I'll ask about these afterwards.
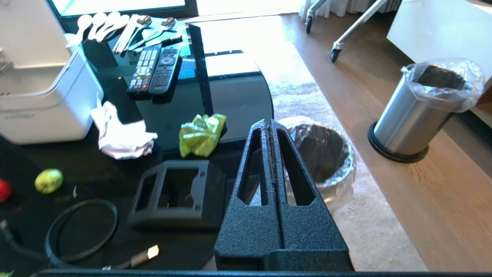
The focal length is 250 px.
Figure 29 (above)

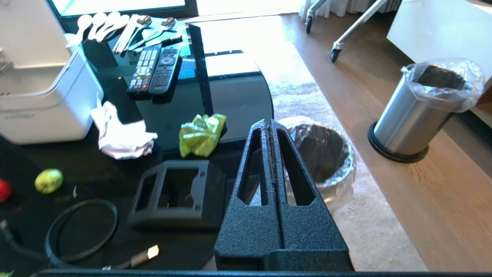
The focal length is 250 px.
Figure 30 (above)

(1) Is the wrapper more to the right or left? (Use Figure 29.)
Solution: right
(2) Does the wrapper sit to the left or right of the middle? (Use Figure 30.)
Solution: right
